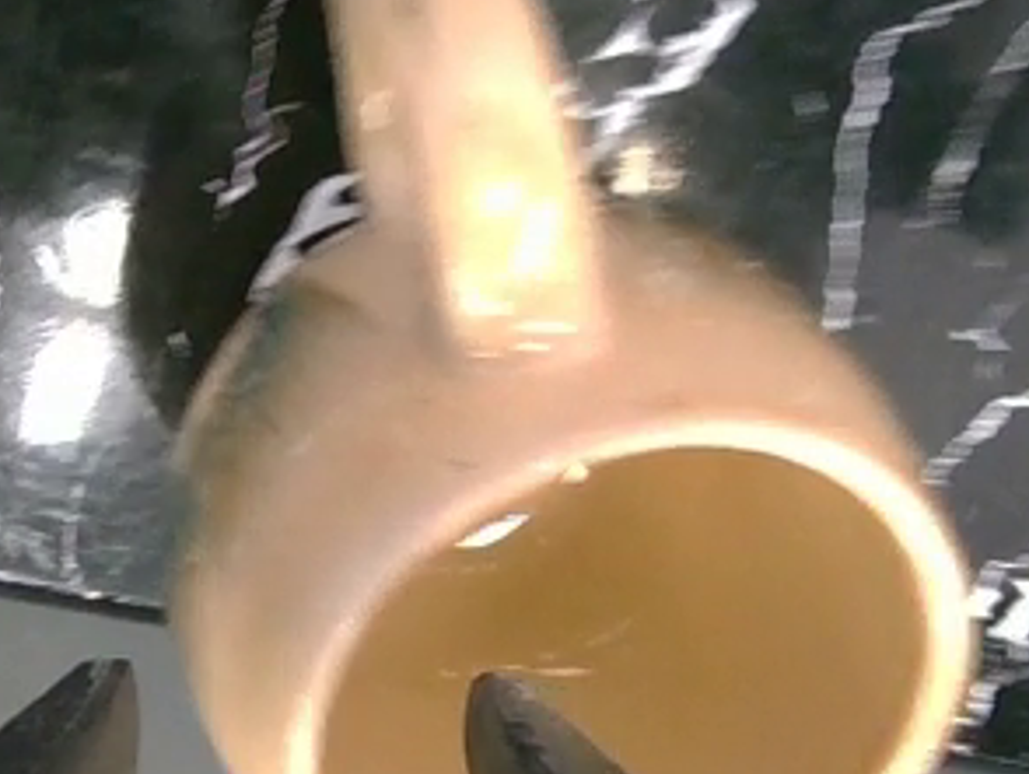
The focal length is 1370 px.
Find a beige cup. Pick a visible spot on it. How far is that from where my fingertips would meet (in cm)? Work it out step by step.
Where the fingertips would meet: at (299, 715), depth ≈ 14.9 cm
Beige cup: at (526, 436), depth ≈ 14.2 cm
Ahead = object depth − fingertip depth = 14.2 − 14.9 = -0.7 cm
Right of the fingertips ≈ 2.4 cm
Down from the fingertips ≈ -3.0 cm
Straight-line distance = √(ahead² + right² + down²) = √((-0.7)² + 2.4² + (-3.0)²) = 3.9 cm
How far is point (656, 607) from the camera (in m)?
0.216
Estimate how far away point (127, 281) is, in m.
0.214
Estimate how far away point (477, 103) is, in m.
0.134
